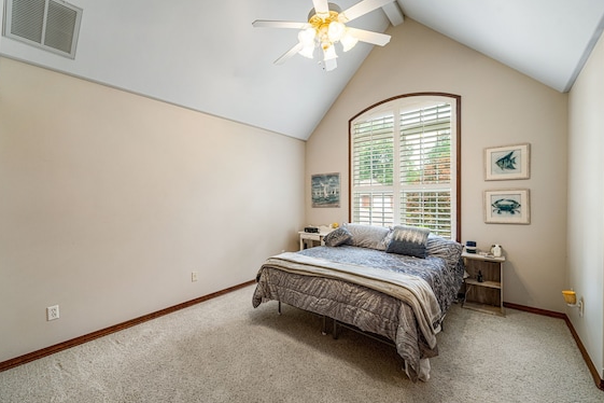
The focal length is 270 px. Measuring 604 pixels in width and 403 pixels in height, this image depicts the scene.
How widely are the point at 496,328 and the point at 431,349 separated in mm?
1376

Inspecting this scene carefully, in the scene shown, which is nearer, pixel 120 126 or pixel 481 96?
pixel 120 126

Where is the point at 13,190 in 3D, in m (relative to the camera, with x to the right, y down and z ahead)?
(-2.26, -0.09, 1.96)

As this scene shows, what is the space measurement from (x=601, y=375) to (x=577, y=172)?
166cm

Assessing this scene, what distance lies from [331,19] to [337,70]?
2.09m

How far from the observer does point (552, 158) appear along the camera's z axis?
302 cm

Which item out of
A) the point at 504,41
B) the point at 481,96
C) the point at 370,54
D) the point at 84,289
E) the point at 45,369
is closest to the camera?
the point at 45,369

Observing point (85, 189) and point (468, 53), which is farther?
point (468, 53)

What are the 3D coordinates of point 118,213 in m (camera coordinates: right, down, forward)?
(-1.84, 0.13, 2.56)

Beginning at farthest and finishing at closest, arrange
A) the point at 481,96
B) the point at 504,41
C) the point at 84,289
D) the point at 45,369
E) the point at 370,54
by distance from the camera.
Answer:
the point at 370,54 > the point at 481,96 > the point at 504,41 > the point at 84,289 > the point at 45,369

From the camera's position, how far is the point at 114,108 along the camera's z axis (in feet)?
8.38

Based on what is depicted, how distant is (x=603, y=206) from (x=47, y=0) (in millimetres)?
4149

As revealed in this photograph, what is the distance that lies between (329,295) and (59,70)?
2.99 meters

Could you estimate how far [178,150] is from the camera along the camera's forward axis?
10.0 feet

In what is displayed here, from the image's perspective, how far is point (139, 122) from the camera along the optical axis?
2731mm

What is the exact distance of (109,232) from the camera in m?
2.48

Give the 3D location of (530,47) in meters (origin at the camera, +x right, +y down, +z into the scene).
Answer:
(2.02, -1.36, 2.57)

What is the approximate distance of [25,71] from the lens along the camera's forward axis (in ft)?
6.70

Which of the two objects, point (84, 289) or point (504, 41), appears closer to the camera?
point (84, 289)

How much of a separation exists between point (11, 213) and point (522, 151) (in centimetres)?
489

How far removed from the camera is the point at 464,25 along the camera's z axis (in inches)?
117

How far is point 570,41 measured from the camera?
2.15 m

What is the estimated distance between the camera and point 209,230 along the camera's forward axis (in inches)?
134
